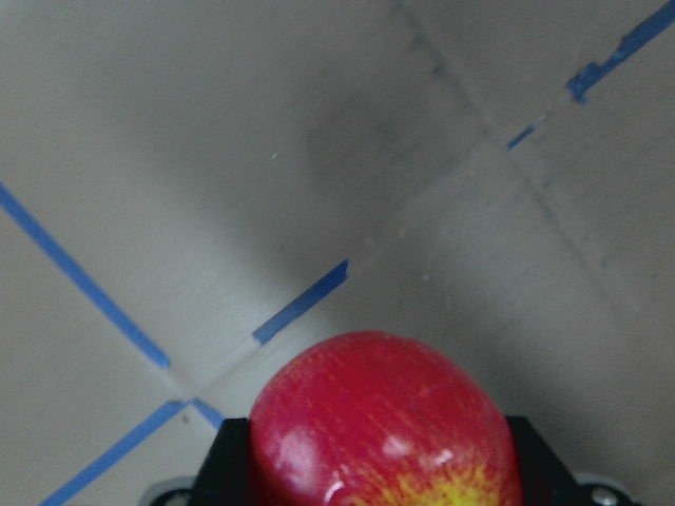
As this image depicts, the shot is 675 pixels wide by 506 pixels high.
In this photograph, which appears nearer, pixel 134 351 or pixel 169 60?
pixel 169 60

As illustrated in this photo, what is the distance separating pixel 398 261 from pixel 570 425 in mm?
157

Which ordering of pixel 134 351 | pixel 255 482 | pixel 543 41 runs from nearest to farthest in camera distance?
1. pixel 255 482
2. pixel 543 41
3. pixel 134 351

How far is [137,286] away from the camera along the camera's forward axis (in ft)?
0.967

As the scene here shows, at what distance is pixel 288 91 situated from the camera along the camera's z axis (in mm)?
265

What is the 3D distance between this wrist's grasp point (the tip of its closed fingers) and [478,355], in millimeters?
160

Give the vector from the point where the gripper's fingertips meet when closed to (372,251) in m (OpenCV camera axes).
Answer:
(0.006, -0.059, 0.126)

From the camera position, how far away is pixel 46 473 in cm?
33.0

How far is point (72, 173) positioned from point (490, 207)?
0.240 m

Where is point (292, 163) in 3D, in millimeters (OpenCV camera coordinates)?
(-28, -50, 275)

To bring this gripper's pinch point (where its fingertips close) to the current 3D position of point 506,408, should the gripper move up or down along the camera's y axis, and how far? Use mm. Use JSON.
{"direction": "down", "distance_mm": 41}

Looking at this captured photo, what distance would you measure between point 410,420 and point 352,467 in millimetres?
18

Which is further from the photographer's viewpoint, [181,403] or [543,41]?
[181,403]

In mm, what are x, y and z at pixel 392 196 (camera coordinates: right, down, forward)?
(29, -32, 278)

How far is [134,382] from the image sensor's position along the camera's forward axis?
1.021 feet

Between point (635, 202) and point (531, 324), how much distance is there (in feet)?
0.298

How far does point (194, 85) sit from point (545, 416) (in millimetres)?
292

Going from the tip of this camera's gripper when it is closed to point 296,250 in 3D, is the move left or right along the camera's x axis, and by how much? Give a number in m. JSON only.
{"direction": "left", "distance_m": 0.038}

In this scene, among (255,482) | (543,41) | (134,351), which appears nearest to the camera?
(255,482)

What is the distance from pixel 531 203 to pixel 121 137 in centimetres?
23.4

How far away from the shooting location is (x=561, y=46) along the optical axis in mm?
257

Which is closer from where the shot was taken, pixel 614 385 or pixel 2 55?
pixel 2 55

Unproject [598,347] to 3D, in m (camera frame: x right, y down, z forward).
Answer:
(0.158, 0.059, 0.300)

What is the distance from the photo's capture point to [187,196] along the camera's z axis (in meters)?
0.281

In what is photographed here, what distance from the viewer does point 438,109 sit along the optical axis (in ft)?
0.873

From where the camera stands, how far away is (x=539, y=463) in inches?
4.84

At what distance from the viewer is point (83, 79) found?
26.5 cm
